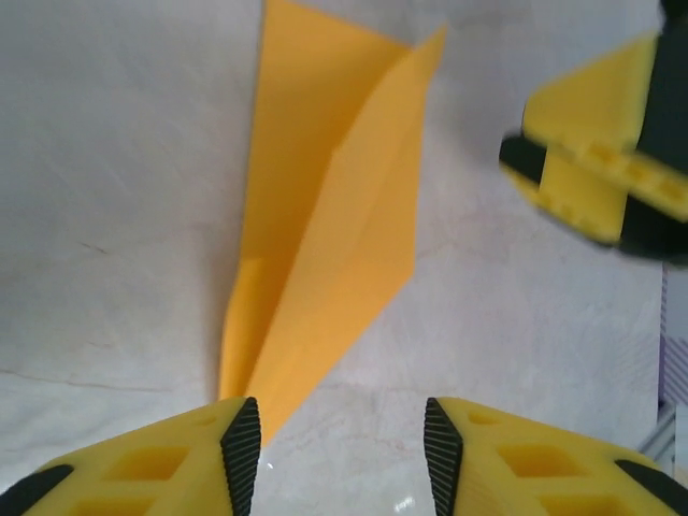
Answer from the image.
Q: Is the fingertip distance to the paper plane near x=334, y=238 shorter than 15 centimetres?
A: yes
